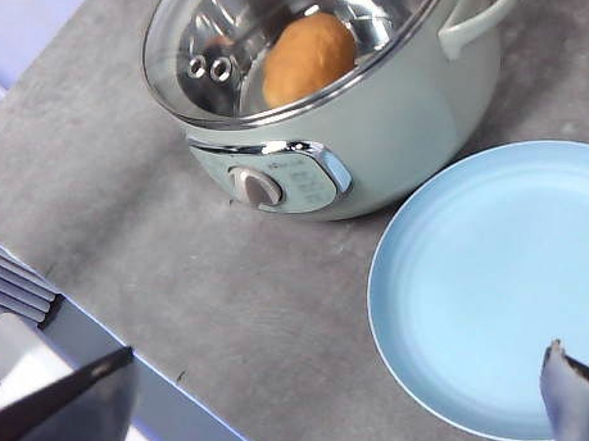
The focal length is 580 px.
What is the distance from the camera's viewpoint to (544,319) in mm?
343

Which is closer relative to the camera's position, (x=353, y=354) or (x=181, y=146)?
(x=353, y=354)

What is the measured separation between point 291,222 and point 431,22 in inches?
8.03

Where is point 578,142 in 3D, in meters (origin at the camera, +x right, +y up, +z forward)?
(0.185, 0.051, 0.369)

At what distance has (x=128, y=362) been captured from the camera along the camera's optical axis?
123 millimetres

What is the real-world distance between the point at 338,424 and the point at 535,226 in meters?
0.19

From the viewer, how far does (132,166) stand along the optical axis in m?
0.62

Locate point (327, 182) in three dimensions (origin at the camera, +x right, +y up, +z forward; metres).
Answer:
(0.022, 0.025, 0.380)

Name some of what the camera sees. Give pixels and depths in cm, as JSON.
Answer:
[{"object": "plate", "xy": [538, 283], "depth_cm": 35.6}]

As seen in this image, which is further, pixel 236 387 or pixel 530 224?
pixel 236 387

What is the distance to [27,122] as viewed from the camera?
773 mm

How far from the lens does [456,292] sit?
37.9cm

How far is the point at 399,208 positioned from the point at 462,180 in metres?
0.06

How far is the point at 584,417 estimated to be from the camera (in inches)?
4.23

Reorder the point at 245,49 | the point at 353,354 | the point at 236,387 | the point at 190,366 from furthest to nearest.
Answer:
1. the point at 245,49
2. the point at 190,366
3. the point at 236,387
4. the point at 353,354

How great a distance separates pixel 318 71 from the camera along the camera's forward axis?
416mm

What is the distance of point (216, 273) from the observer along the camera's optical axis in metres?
0.49
